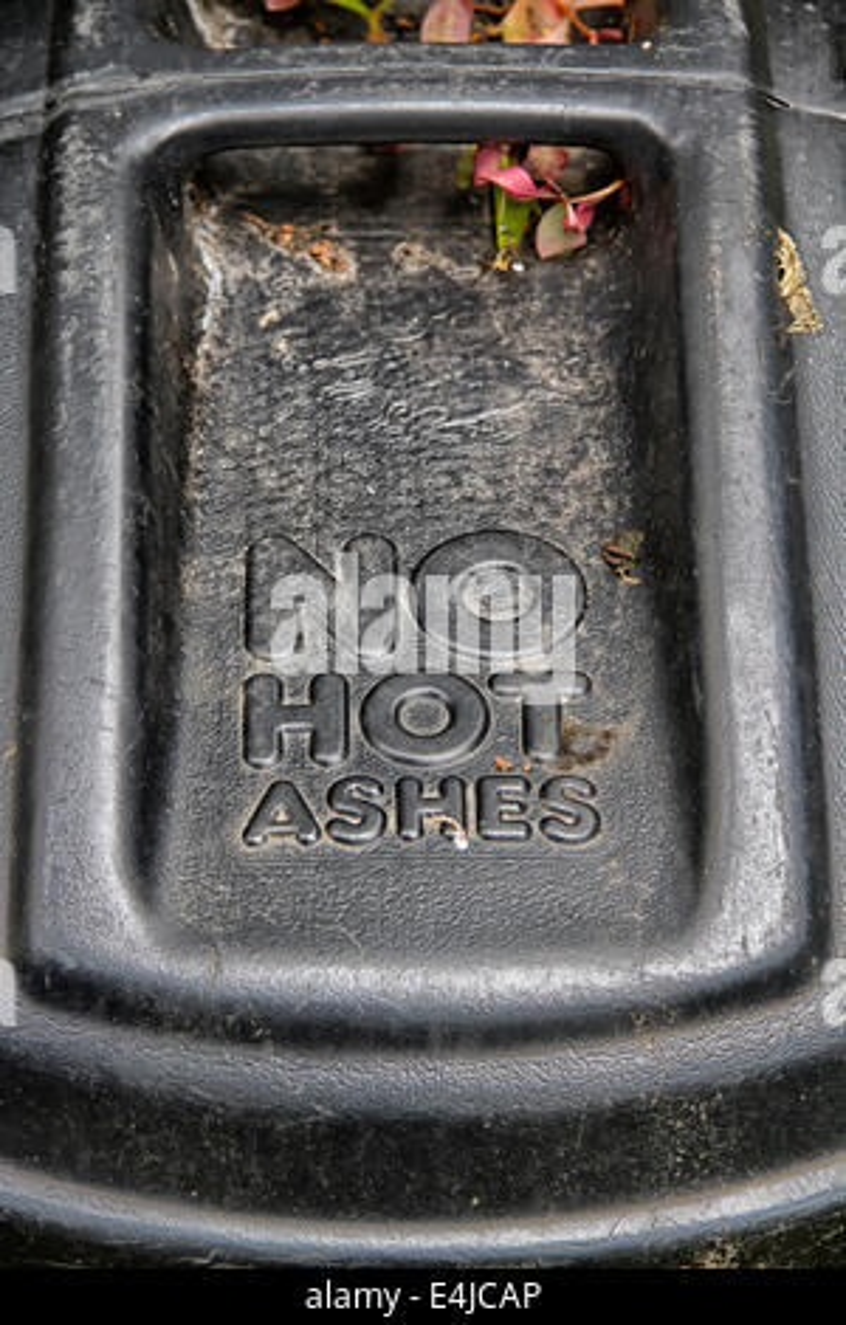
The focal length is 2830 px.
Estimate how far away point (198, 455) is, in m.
0.55
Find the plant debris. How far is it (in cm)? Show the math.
Pixel: (796, 288)
Edges: (779, 232), (807, 334)
Span in pixels = √((807 - 779)² + (334 - 232)²) = 106 px
True span ≈ 2.0 cm
Depth = focal length · true span / span in pixels = 2830 · 2.0 / 106 = 53.4 cm
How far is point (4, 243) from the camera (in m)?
0.56
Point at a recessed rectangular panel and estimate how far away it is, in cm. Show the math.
Pixel: (415, 480)
Edges: (376, 153), (449, 959)
Span in pixels = √((449 - 376)² + (959 - 153)²) = 809 px
True span ≈ 15.5 cm
Depth = focal length · true span / span in pixels = 2830 · 15.5 / 809 = 54.2 cm
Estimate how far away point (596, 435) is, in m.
0.56
